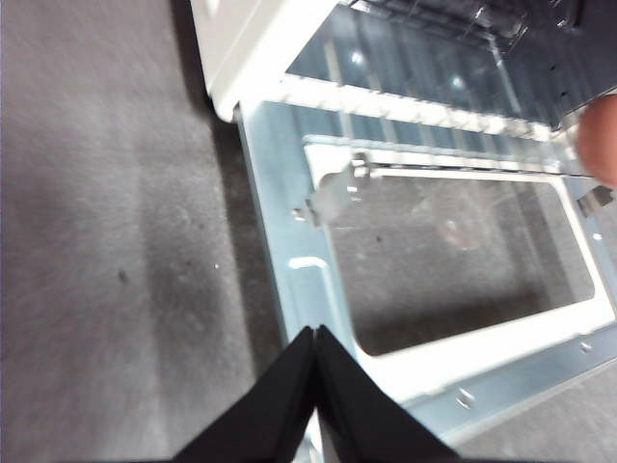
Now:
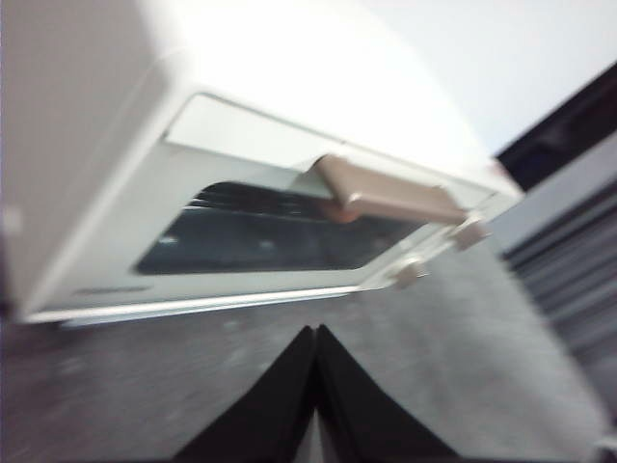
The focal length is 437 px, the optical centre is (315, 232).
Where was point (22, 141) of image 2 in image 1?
out of view
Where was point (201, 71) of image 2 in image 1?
out of view
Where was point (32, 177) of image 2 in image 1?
out of view
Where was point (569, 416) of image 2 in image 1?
out of view
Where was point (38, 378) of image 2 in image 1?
[238, 193]
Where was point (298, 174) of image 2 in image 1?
out of view
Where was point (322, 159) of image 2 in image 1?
out of view
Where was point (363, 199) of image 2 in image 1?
out of view
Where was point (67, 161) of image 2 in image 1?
out of view
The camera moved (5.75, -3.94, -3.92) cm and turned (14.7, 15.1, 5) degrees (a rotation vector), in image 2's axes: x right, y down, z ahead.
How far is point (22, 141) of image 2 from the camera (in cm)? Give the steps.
Same point in image 1: out of view, so can't triangulate
Depth ~ 22.0 cm
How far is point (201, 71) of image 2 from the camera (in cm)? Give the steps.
Same point in image 1: out of view, so can't triangulate
Depth ~ 14.0 cm
